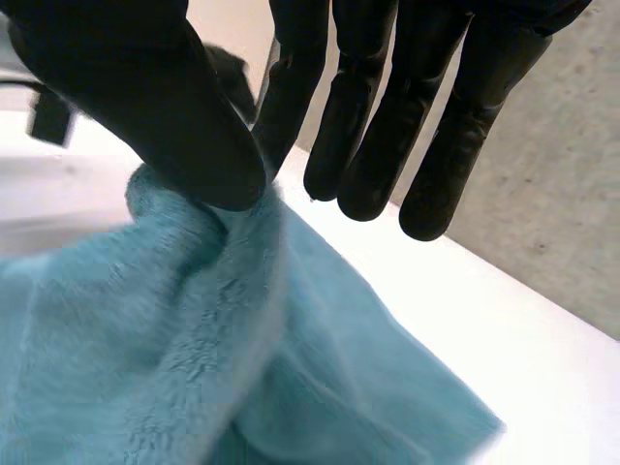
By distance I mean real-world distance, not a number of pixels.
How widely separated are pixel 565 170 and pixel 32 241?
2.558ft

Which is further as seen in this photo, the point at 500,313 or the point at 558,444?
the point at 500,313

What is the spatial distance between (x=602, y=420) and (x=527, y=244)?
1.047 ft

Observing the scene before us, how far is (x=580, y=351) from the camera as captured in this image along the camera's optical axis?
0.568 m

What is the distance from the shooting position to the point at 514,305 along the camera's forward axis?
0.624 meters

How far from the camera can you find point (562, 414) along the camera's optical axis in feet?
1.466

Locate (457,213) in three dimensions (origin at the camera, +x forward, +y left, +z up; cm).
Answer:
(76.9, -30.5, 3.2)

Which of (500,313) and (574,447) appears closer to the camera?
(574,447)

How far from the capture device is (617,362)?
1.874 ft

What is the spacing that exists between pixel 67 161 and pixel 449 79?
685 millimetres

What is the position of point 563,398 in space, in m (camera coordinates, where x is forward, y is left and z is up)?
(0.469, -0.319, -0.210)

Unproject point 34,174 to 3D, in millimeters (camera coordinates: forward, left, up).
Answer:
(524, 377, 76)

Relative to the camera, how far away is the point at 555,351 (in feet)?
1.797

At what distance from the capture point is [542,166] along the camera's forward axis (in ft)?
2.158

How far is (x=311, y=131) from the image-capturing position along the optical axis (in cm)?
97.8

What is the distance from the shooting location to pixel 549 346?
1.823ft

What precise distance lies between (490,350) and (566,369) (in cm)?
11.4

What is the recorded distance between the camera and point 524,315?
0.610 metres

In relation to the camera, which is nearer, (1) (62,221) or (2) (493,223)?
(1) (62,221)

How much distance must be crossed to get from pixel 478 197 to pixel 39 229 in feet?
2.337

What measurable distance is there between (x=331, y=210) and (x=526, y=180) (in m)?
0.353
